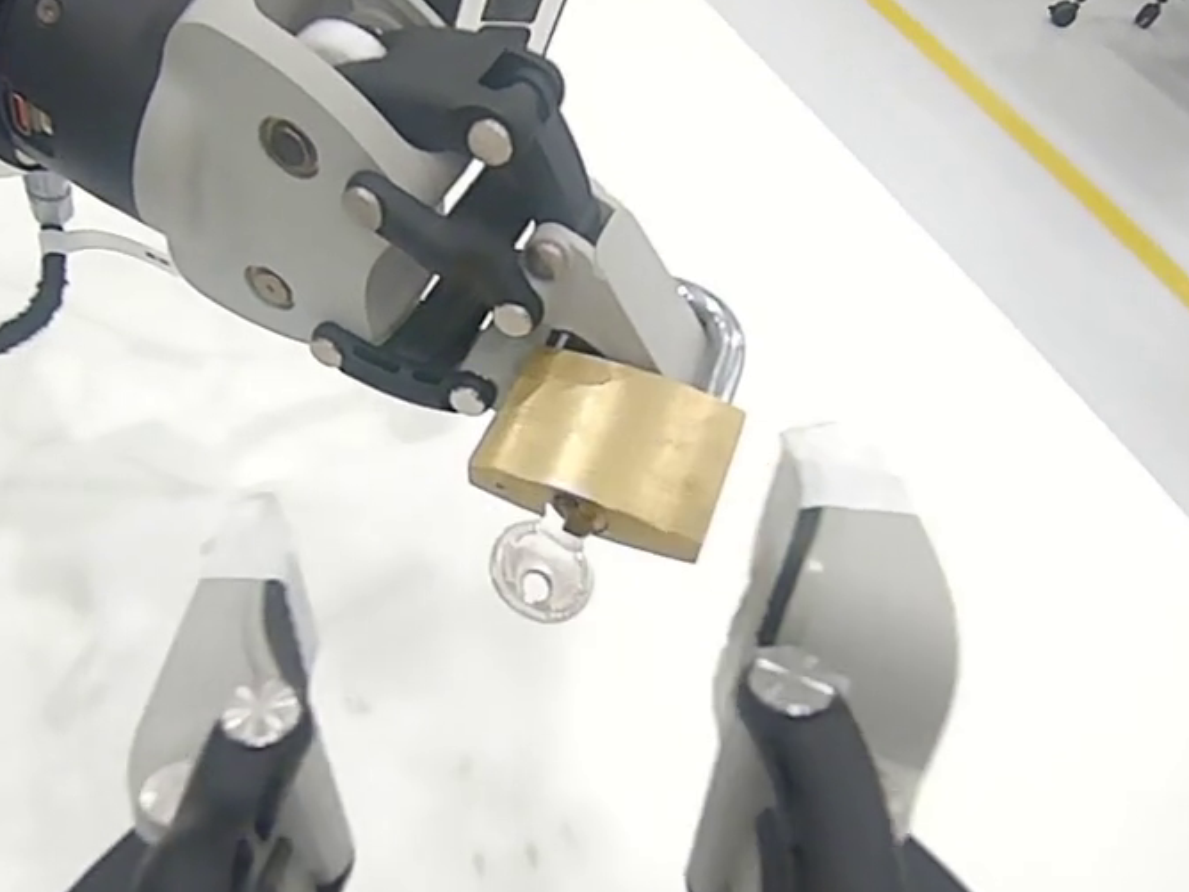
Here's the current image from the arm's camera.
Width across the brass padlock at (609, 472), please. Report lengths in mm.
approx. 47 mm
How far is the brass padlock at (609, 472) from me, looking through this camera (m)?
approx. 0.165 m
